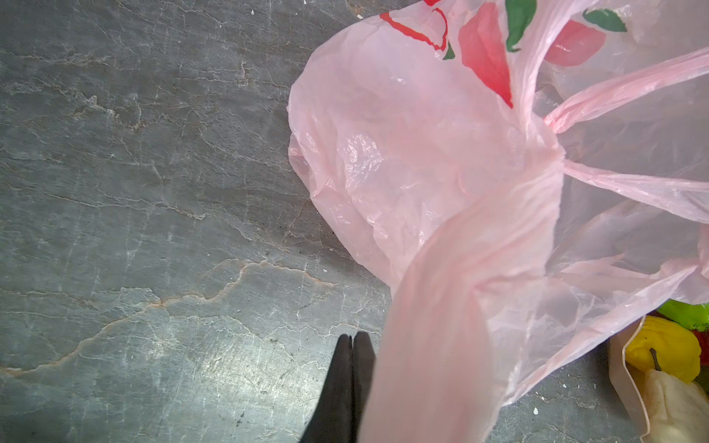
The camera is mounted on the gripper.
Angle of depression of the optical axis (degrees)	71 degrees
